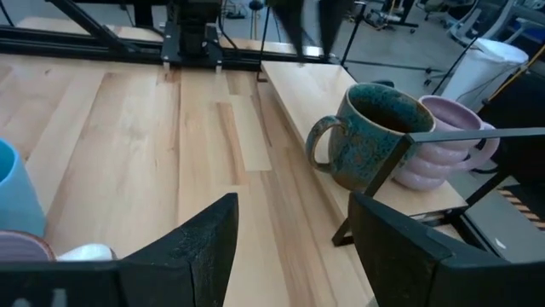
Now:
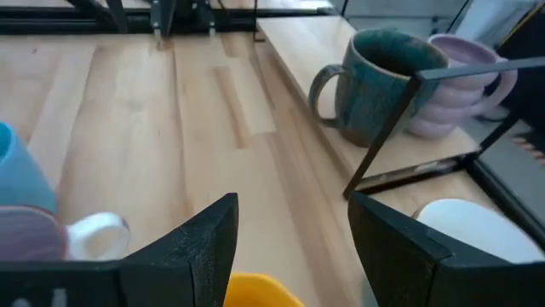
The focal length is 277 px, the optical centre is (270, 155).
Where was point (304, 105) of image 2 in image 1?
[300, 147]
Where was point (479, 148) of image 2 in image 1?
[465, 204]
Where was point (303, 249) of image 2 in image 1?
[289, 293]
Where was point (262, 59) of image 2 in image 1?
[263, 98]
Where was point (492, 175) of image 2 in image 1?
[478, 230]
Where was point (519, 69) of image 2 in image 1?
[500, 137]
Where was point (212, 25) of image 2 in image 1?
[219, 62]
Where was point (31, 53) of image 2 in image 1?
[43, 74]
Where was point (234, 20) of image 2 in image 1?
[241, 60]
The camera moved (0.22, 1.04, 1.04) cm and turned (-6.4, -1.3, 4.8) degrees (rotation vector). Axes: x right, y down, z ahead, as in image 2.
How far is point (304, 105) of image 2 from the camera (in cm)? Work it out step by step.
Same point in image 1: (300, 147)
Lens distortion: small
Corrected for the turn = (300, 147) rotated by (6.4, 1.3, -4.8) degrees = (305, 113)
Disparity in y = 113 - 105 = 8 px, too small to triangulate
Depth: about 45.8 cm
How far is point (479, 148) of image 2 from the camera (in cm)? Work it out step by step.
Same point in image 1: (465, 204)
Lens distortion: small
Corrected for the turn = (465, 204) rotated by (6.4, 1.3, -4.8) degrees = (475, 156)
Disparity in y = 156 - 148 = 8 px, too small to triangulate
Depth: about 36.9 cm
